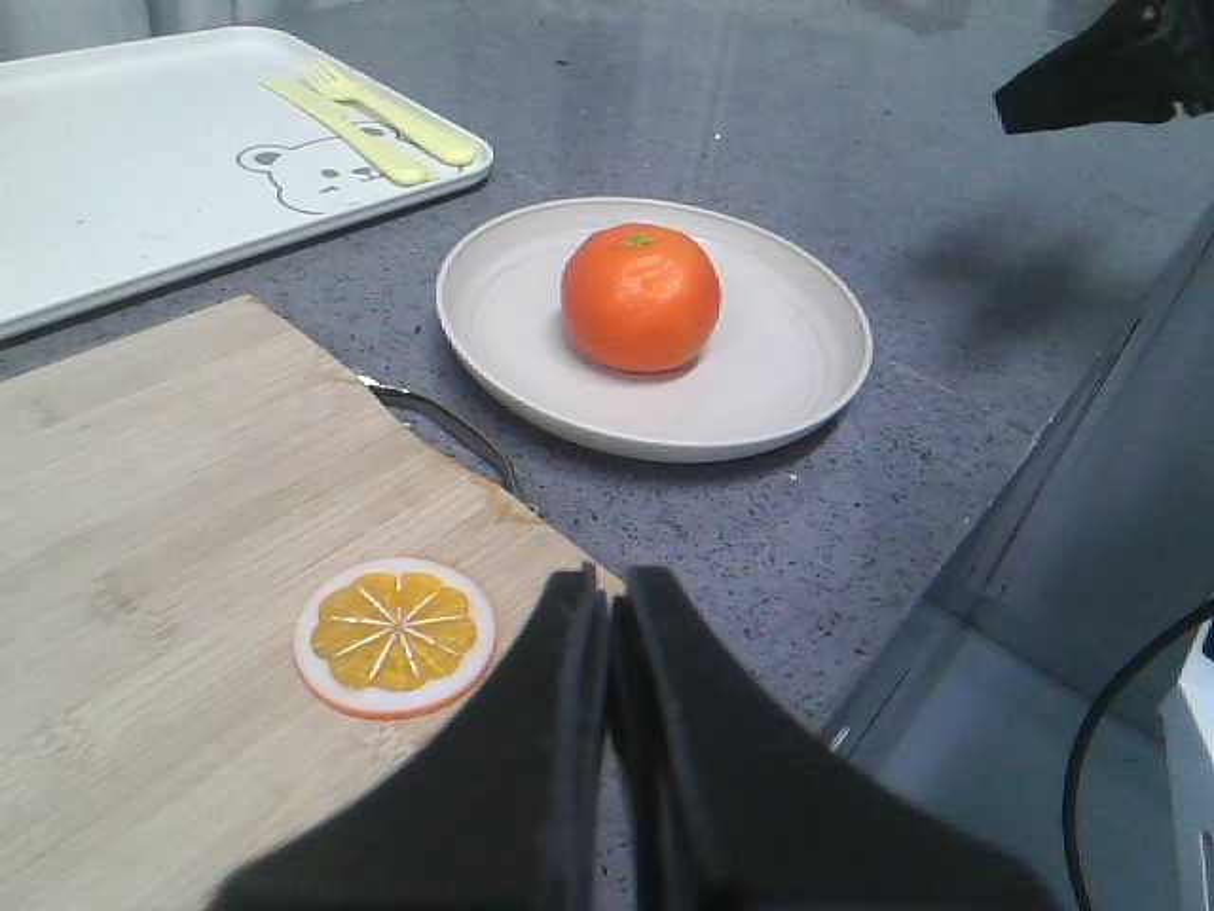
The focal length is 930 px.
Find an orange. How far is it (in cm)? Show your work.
Location: (642, 297)
Edges: (562, 297), (721, 297)
Span in the image = 721 - 562 = 159 px
Physical span ≈ 7.0 cm
Distance = focal length × physical span / span in the image = 930 × 7.0 / 159 = 40.9 cm
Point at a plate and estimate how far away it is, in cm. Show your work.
Location: (797, 363)
Edges: (438, 297), (871, 364)
Span in the image = √((871 - 438)² + (364 - 297)²) = 438 px
Physical span ≈ 19.2 cm
Distance = focal length × physical span / span in the image = 930 × 19.2 / 438 = 40.8 cm
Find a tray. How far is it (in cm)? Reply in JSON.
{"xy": [135, 171], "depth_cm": 50.6}
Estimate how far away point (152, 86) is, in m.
0.593
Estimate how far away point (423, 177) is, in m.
0.531
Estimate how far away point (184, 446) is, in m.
0.330
